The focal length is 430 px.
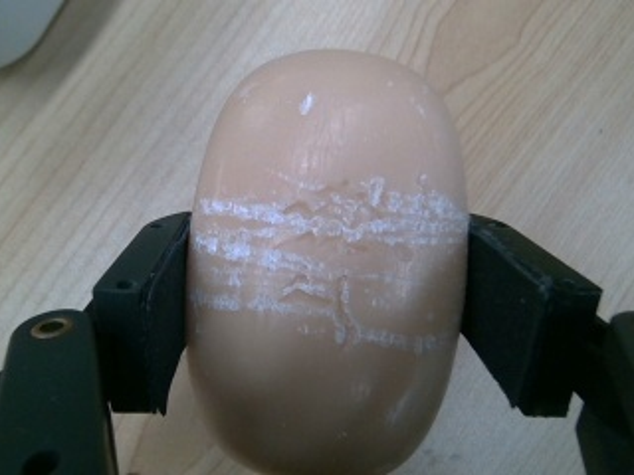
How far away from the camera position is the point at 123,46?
12.8 centimetres

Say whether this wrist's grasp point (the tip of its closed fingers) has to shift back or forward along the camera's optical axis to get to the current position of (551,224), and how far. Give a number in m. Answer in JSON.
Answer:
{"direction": "forward", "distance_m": 0.024}

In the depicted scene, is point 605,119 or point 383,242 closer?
point 383,242

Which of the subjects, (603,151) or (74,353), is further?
(603,151)

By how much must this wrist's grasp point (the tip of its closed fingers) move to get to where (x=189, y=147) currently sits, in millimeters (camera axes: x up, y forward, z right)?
(29, 16, -38)

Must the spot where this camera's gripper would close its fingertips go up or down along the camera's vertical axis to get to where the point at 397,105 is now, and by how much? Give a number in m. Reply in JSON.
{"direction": "up", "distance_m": 0.028}

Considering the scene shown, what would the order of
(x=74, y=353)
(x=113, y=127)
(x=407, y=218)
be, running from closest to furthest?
(x=74, y=353)
(x=407, y=218)
(x=113, y=127)

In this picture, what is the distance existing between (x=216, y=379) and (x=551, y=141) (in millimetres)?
120

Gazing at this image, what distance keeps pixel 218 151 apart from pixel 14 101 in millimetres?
88

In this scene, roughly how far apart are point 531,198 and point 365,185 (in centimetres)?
8.0

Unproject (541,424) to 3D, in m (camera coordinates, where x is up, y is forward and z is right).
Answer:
(-0.055, 0.131, 0.065)

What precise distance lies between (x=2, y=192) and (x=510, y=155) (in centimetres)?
15.6

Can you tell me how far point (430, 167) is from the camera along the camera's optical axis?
84 millimetres

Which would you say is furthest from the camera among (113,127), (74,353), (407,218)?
(113,127)

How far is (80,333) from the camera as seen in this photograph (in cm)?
6.4

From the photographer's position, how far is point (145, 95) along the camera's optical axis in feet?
0.419

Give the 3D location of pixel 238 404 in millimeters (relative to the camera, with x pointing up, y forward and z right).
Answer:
(-31, 79, -15)

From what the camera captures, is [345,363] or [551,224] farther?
[551,224]

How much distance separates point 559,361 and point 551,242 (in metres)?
0.073

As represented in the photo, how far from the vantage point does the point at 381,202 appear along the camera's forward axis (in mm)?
79

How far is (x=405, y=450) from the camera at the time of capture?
0.083 meters

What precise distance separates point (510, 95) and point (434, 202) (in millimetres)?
75

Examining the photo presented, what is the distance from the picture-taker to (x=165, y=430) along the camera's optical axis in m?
0.123

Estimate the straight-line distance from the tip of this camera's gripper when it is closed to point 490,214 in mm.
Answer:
58

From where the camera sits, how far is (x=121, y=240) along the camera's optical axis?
4.93 inches

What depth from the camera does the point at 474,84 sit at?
13.6 cm

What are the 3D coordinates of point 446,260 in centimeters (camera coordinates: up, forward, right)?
(-0.4, 8.4, 2.4)
